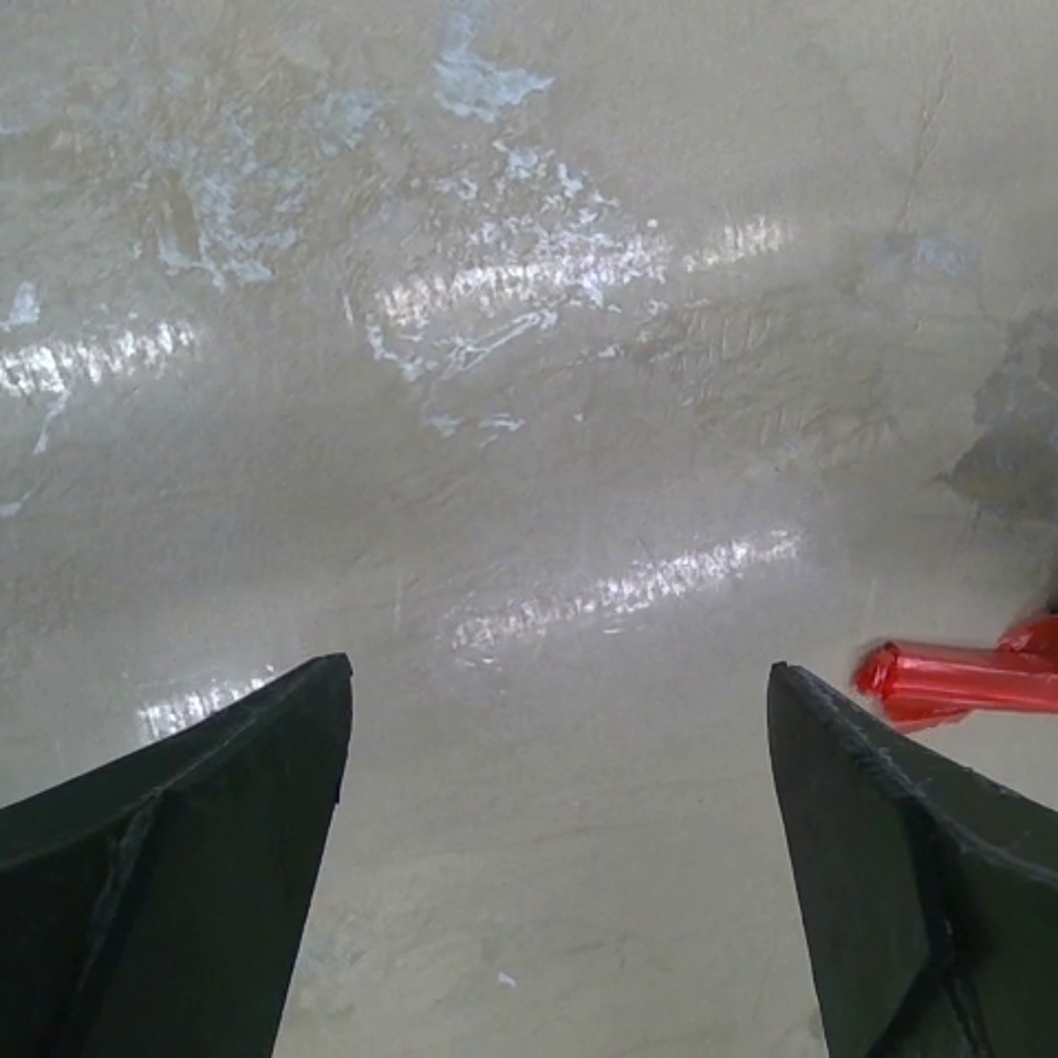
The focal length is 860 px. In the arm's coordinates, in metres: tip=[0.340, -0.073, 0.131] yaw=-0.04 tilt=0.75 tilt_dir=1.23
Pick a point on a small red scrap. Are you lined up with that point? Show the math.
Small red scrap: pixel (926, 684)
Going straight down, the gripper lands at: (468, 566)
Gap right in the image ~ 0.160 m
Gap up in the image ~ -0.048 m
Image right, in the arm's axes = (cos(yaw), sin(yaw)) = (cos(-0.04), sin(-0.04)) = (0.999, -0.040)
Image up, in the arm's axes = (-sin(yaw), cos(yaw)) = (0.040, 0.999)
Move = gap right * image right + gap up * image up = 0.160 * (0.999, -0.040) + (-0.048) * (0.040, 0.999) = (0.158, -0.054) m
Target = tip + move = (0.340, -0.073) + (0.158, -0.054) = (0.498, -0.127) m
Length of the move = sqrt(0.158**2 + (-0.054)**2) = 0.167 m
Lined up (within 0.02 m)? 0.167 >= 0.02, so no
